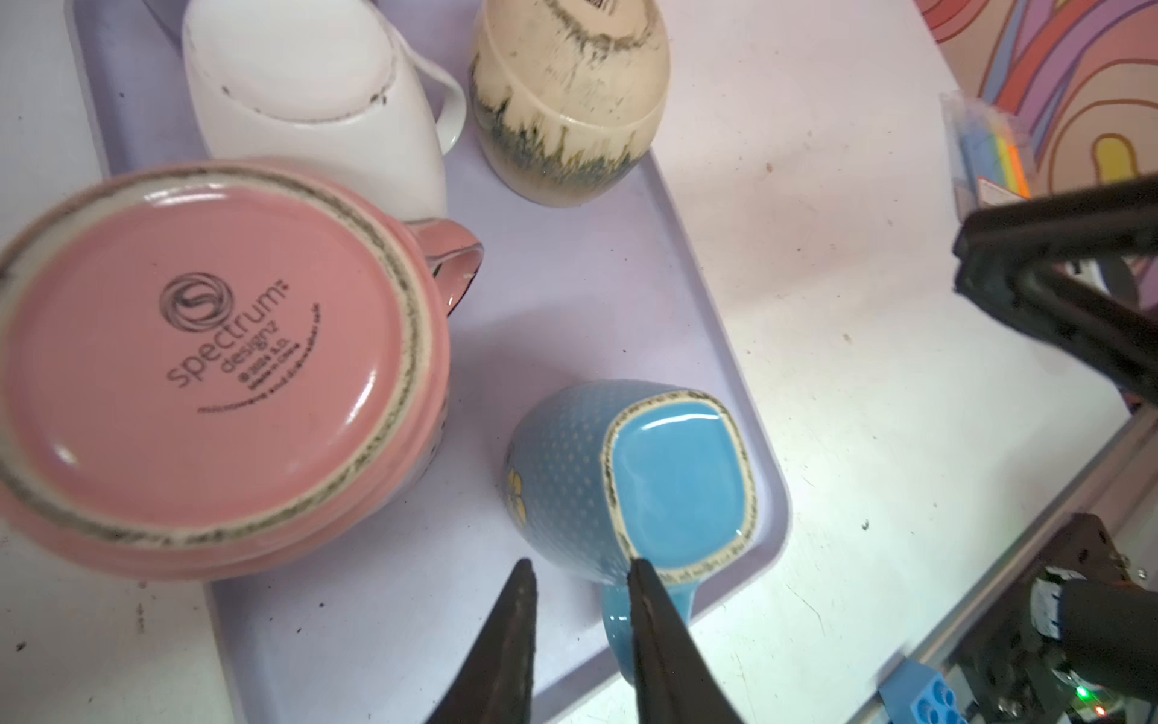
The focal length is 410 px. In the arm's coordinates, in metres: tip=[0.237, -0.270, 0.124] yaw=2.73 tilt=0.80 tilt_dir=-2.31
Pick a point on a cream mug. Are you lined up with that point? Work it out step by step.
Cream mug: at (299, 71)
Going straight down, the gripper lands at: (505, 532)
Error right in the picture: about -0.079 m
Error up in the picture: about 0.127 m
Picture right, in the arm's axes = (cos(yaw), sin(yaw)) = (cos(2.73), sin(2.73)) = (-0.916, 0.400)
Picture up, in the arm's axes = (-sin(yaw), cos(yaw)) = (-0.400, -0.916)
Move = error right * picture right + error up * picture up = -0.079 * (-0.916, 0.400) + 0.127 * (-0.400, -0.916) = (0.022, -0.148) m
New position = tip + move = (0.237, -0.270) + (0.022, -0.148) = (0.259, -0.418) m
Length of the move = sqrt(0.022^2 + (-0.148)^2) = 0.150 m
Lined up (within 0.02 m)? 0.150 >= 0.02, so no
